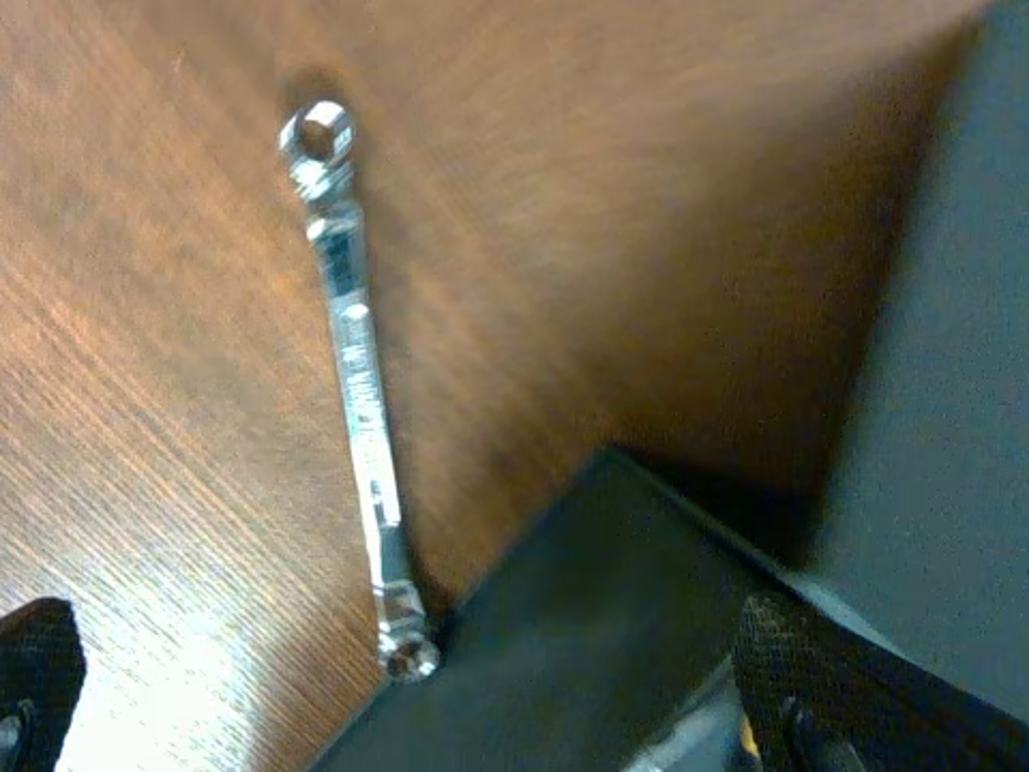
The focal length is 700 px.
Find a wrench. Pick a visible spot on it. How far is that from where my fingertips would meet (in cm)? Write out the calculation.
Where the fingertips would meet: at (406, 633), depth ≈ 9.5 cm
Wrench: at (318, 168), depth ≈ 17.3 cm
Ahead = object depth - fingertip depth = 17.3 - 9.5 = 7.8 cm
Right of the fingertips ≈ -2.3 cm
Down from the fingertips ≈ -8.8 cm
Total distance = √(ahead² + right² + down²) = √(7.8² + (-2.3)² + (-8.8)²) = 12.0 cm
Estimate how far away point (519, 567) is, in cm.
21.5
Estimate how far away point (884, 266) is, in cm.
22.3
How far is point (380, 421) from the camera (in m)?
0.197
